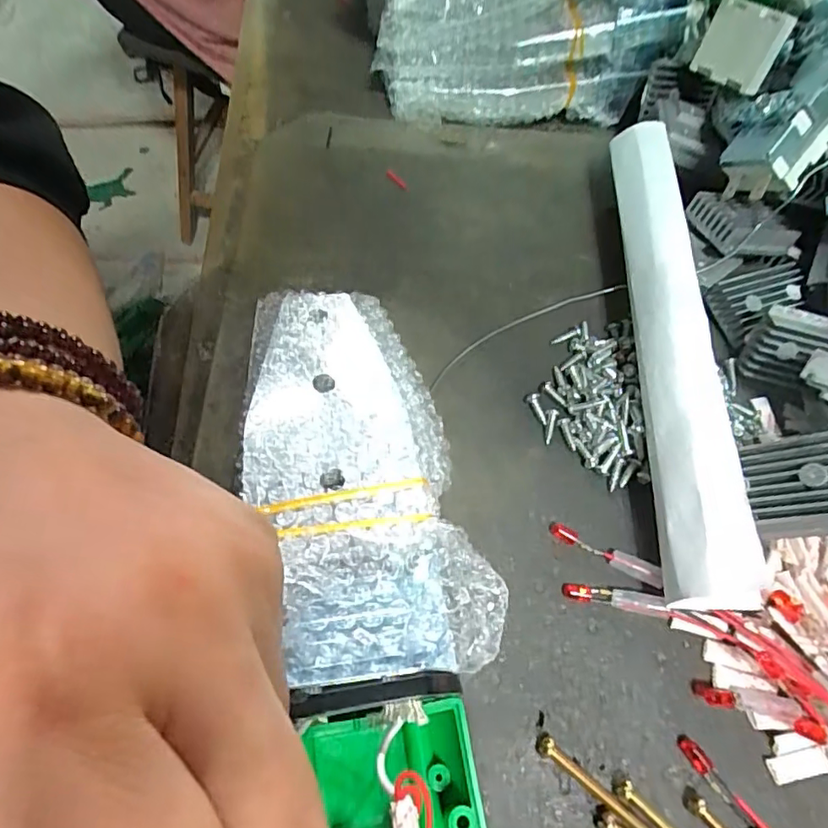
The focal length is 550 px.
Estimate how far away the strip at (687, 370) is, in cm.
23.0
